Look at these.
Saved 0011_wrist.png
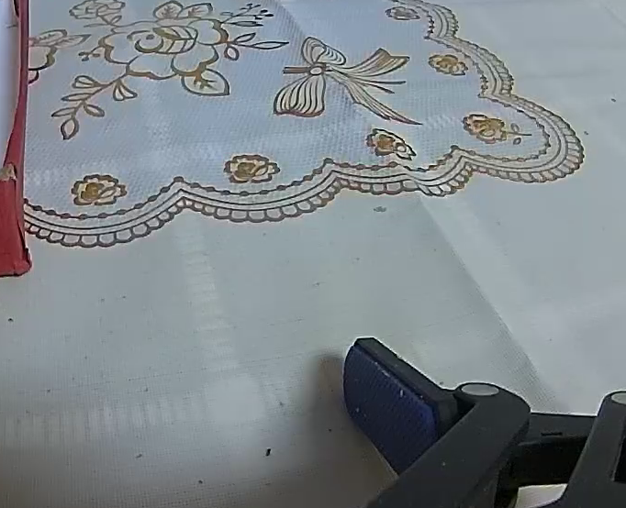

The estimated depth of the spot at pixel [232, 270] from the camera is 7.5 in.
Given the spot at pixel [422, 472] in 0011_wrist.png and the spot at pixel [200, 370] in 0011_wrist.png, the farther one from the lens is the spot at pixel [200, 370] in 0011_wrist.png.
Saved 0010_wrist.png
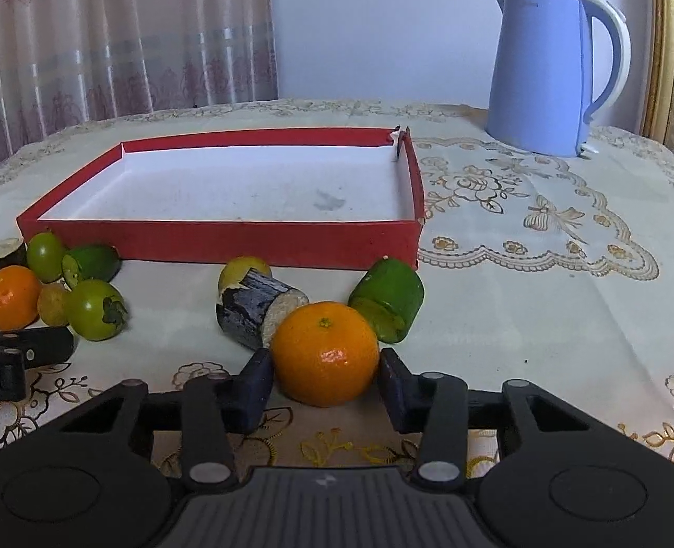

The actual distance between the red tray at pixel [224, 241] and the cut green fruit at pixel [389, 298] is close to 4.2 in.
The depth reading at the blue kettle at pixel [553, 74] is 15.2 in.
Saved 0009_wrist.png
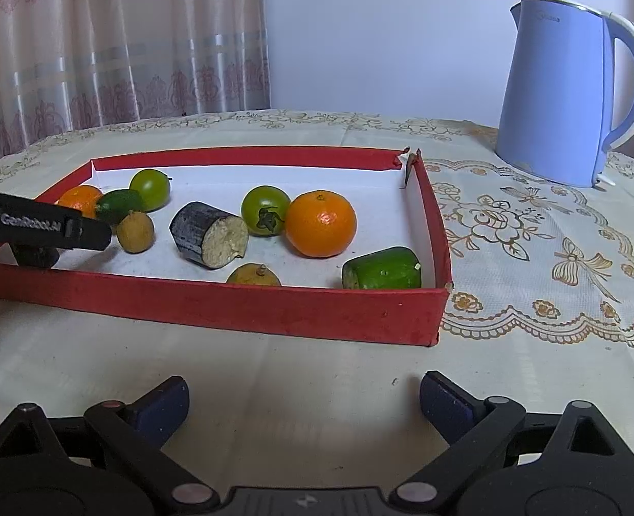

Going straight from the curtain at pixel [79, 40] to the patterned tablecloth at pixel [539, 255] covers 42.1 in.
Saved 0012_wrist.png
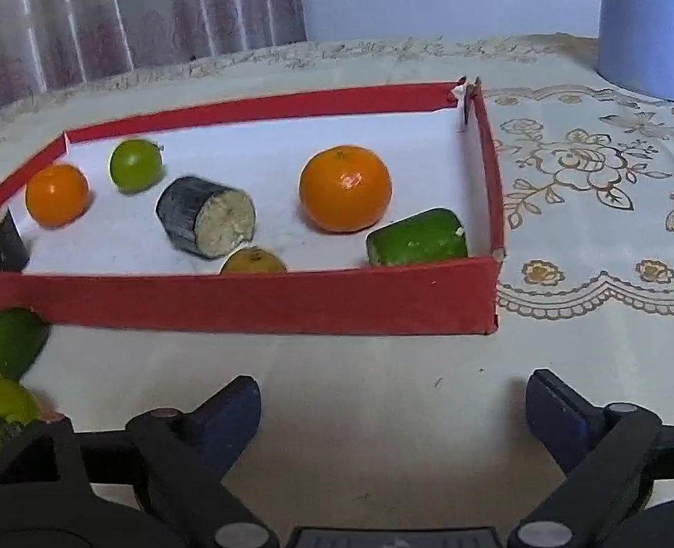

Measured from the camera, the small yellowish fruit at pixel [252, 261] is 7.5 in away.
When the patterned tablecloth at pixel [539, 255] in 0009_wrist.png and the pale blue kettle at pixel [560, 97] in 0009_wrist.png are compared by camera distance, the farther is the pale blue kettle.
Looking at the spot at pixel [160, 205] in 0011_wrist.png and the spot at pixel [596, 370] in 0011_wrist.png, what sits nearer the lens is the spot at pixel [596, 370] in 0011_wrist.png.
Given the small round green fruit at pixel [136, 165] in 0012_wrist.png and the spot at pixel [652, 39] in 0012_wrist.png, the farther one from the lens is the spot at pixel [652, 39] in 0012_wrist.png.
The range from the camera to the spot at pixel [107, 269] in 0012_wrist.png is 9.8 in.
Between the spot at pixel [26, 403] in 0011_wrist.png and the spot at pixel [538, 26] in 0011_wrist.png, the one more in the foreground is the spot at pixel [26, 403] in 0011_wrist.png.
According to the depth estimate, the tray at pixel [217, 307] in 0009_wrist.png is 6.7 in from the camera.
